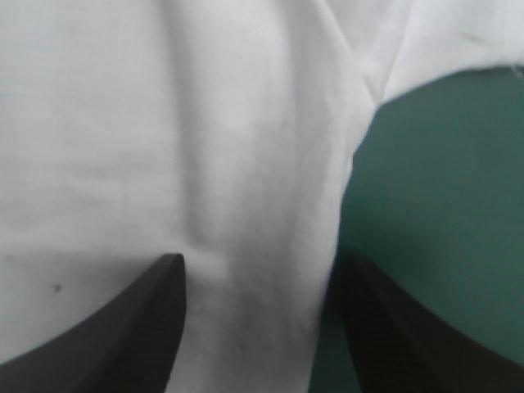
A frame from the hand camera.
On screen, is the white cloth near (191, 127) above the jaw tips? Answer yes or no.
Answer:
Yes.
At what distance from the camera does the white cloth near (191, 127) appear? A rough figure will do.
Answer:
5in.
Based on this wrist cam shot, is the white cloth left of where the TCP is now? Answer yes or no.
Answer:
Yes.
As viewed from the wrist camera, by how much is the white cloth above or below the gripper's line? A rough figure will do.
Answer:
Up by 2in.
